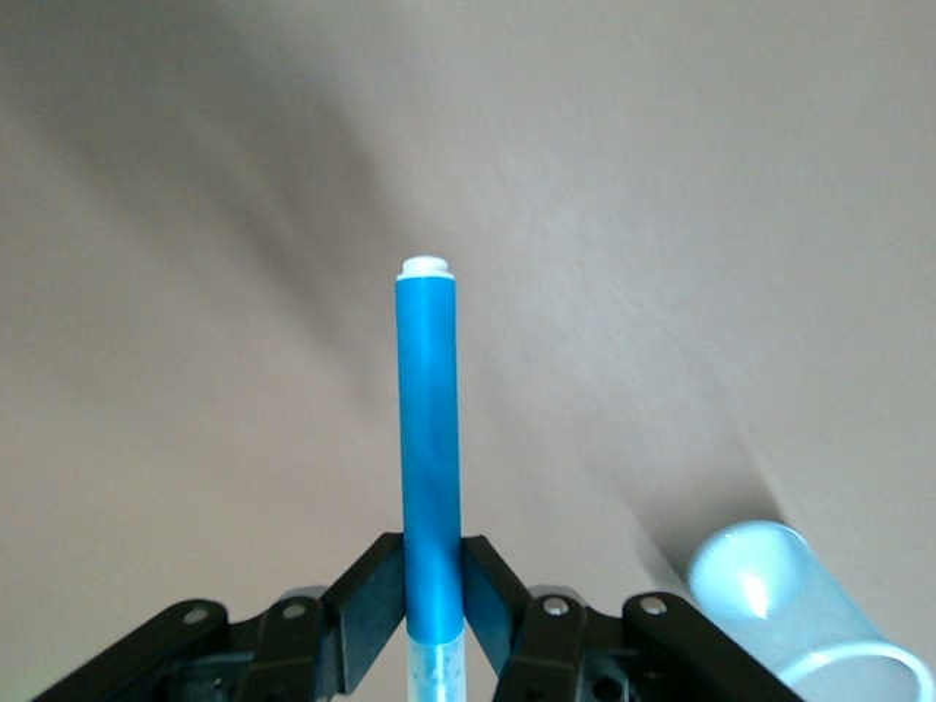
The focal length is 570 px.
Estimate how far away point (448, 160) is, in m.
0.262
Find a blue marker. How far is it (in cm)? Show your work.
Location: (432, 455)
Opposite edges: (402, 479), (458, 478)
Apparent size = √((458 − 402)² + (479 − 478)²) = 56 px
True size ≈ 1.4 cm
Distance from the camera = focal length × true size / apparent size = 570 × 1.4 / 56 = 14.2 cm
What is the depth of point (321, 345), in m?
0.291
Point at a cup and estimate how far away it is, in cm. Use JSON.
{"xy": [797, 606], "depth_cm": 30.3}
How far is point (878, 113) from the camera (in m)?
0.265
